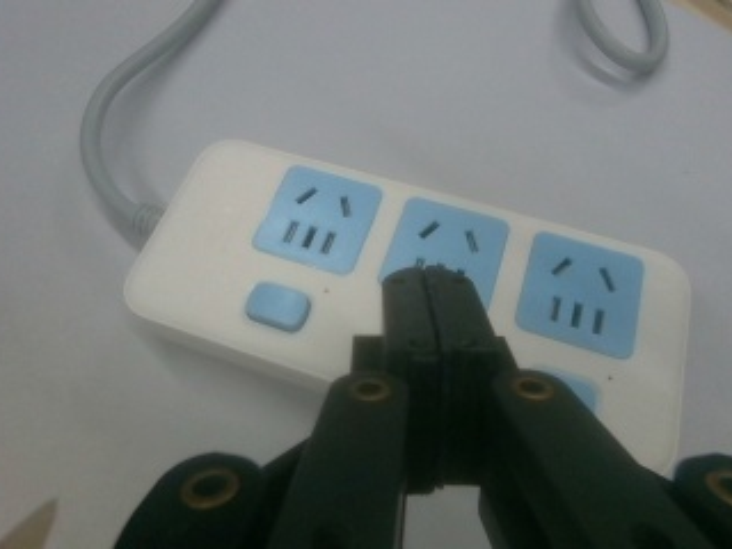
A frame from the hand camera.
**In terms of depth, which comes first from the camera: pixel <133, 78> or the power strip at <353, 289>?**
That would be the power strip at <353, 289>.

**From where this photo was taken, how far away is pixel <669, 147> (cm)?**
20.4 cm, roughly.

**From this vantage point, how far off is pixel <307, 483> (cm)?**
5.4 cm from the camera.

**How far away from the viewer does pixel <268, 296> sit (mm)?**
That's 149 mm.

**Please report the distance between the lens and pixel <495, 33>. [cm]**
Maybe 23.5 cm.

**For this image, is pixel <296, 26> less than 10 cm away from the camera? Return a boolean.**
false

